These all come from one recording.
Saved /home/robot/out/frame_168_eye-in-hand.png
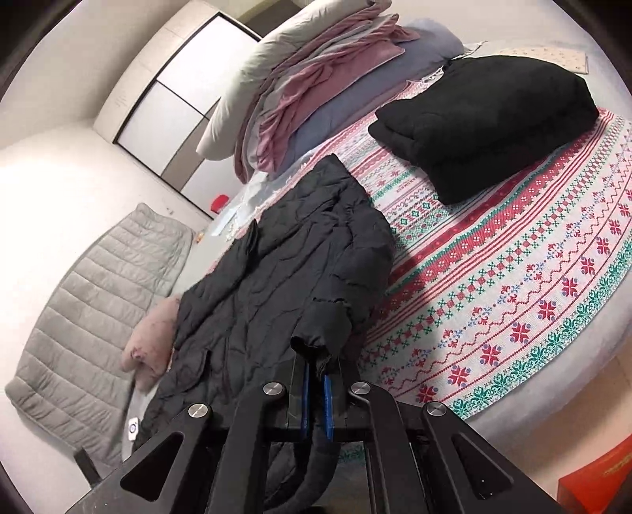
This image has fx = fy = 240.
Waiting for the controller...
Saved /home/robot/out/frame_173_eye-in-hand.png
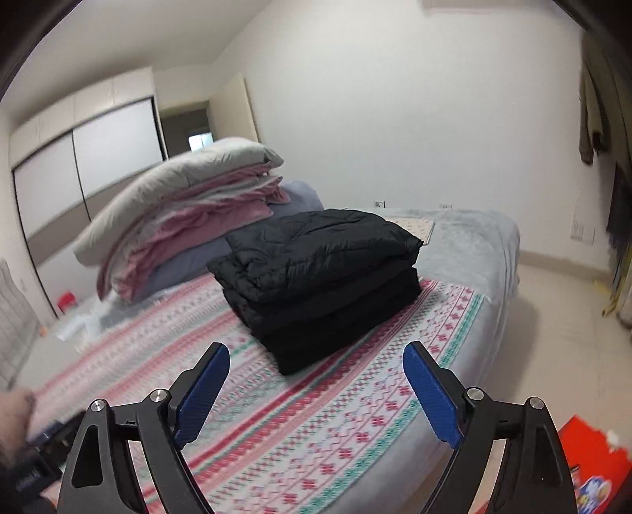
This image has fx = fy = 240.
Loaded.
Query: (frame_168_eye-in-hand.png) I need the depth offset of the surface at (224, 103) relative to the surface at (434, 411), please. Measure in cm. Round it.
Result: 53 centimeters.
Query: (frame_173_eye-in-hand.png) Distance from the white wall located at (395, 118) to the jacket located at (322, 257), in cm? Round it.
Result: 152 centimeters.
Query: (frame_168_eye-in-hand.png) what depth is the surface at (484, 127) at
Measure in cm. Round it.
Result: 14 centimeters.
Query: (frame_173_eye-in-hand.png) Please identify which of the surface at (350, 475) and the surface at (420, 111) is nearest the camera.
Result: The surface at (350, 475).
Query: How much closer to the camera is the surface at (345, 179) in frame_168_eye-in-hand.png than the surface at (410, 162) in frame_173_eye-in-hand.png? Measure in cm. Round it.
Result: 108 centimeters.
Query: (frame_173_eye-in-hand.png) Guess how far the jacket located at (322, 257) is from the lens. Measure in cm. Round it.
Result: 31 centimeters.
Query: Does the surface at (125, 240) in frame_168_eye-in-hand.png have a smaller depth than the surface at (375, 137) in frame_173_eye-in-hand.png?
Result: Yes.
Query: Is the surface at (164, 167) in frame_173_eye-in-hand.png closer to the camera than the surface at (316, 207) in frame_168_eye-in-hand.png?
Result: No.
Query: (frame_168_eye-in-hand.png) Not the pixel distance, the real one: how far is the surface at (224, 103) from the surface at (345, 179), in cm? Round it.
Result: 58 centimeters.
